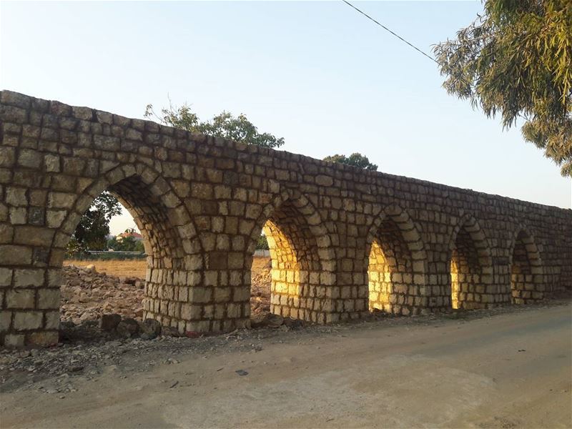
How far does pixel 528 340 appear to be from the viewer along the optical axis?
7.42 meters

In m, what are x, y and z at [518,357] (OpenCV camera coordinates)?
(3.22, 1.98, 6.16)

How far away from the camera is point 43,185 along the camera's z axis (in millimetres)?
6152

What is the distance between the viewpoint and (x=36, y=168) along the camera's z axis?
611cm

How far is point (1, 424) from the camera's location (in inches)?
142

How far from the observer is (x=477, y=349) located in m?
6.65

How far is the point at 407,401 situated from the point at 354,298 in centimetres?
570

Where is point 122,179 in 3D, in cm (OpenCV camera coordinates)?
(-253, -55, 688)

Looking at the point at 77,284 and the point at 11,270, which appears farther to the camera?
the point at 77,284

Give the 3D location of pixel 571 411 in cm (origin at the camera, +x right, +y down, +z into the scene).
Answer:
(263, 181, 409)

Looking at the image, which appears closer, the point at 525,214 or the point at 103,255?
the point at 525,214

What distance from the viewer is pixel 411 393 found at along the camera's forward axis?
14.7ft

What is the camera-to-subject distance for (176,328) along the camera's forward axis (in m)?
7.56

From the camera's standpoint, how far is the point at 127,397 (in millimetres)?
4285

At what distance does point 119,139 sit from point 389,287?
842 centimetres

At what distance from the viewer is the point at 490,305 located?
13.9 meters

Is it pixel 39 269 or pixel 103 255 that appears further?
pixel 103 255

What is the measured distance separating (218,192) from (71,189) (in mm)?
2441

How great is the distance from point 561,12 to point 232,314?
7.18m

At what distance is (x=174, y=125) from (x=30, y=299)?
16.7 meters

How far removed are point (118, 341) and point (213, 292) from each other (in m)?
1.75

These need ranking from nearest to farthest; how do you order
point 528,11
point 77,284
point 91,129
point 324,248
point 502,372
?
point 502,372 < point 91,129 < point 528,11 < point 324,248 < point 77,284

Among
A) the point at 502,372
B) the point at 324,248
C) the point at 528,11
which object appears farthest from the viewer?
the point at 324,248
